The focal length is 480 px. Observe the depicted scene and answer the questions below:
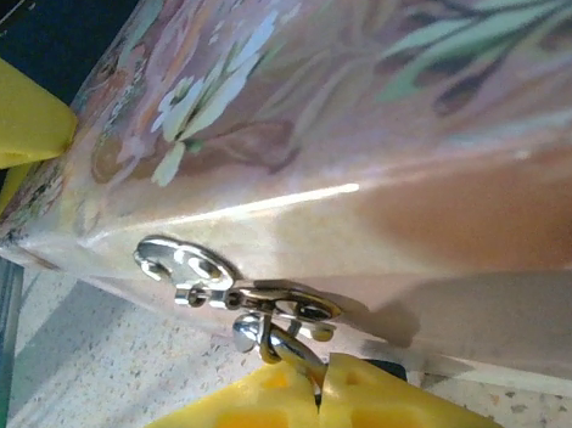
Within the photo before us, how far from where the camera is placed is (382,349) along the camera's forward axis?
0.103 meters

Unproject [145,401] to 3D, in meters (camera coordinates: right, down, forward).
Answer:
(-0.060, 0.080, 0.207)

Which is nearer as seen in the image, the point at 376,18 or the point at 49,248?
the point at 376,18

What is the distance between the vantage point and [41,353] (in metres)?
0.332

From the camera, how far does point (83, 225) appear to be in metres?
0.092

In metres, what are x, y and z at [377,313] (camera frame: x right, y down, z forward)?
(0.015, 0.016, 0.077)

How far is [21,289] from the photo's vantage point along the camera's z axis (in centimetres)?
46.2

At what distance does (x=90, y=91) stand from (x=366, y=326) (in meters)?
0.128

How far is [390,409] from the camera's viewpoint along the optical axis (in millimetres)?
71

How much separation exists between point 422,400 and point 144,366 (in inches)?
7.04

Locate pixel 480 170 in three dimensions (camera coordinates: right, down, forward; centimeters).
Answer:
(1.4, -0.3, 3.3)

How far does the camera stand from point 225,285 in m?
0.082

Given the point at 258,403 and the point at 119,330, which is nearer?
the point at 258,403

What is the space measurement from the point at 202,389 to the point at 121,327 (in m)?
0.098

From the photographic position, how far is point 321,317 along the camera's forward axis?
0.084 meters

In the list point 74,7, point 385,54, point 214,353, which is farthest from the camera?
point 74,7

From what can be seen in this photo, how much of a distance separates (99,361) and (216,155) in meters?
0.231

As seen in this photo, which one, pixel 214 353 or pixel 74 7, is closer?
pixel 214 353

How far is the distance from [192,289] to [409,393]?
0.041 m

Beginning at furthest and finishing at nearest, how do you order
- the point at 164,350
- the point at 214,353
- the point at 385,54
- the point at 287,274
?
1. the point at 164,350
2. the point at 214,353
3. the point at 287,274
4. the point at 385,54

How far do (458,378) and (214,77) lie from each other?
0.088 meters

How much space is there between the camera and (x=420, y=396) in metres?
0.073

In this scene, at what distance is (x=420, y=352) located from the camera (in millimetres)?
96
